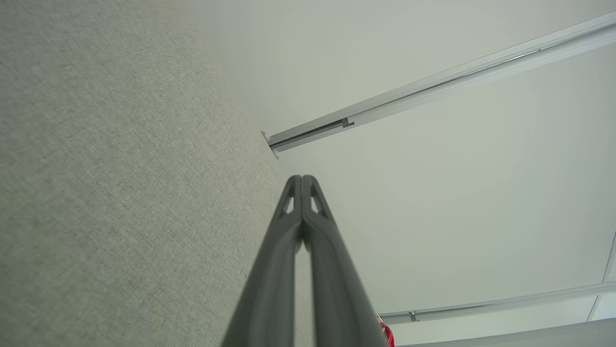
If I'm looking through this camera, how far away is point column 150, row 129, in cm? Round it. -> 20 centimetres
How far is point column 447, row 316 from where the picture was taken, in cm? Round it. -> 110 centimetres
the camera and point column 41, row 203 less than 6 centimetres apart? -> nope
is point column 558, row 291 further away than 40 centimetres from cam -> yep
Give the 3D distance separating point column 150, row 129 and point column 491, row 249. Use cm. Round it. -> 112 centimetres
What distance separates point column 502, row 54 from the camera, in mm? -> 553 millimetres
